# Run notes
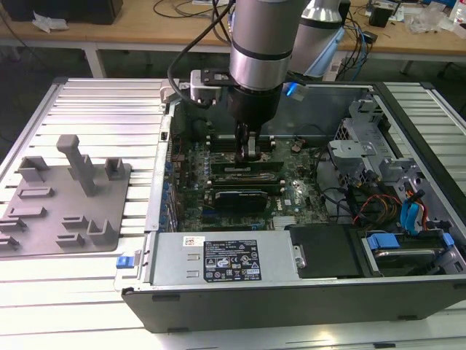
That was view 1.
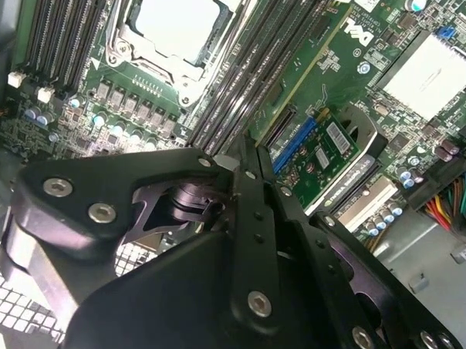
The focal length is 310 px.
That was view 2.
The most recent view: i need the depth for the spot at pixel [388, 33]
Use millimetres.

192 mm

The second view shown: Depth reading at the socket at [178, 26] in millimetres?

187 mm

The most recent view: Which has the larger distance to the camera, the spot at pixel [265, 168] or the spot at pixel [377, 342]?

the spot at pixel [265, 168]

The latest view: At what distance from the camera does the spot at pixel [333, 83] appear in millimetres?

211 mm

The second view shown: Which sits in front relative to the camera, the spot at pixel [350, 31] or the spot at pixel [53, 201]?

the spot at pixel [53, 201]

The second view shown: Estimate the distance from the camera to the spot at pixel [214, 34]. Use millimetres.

191 mm

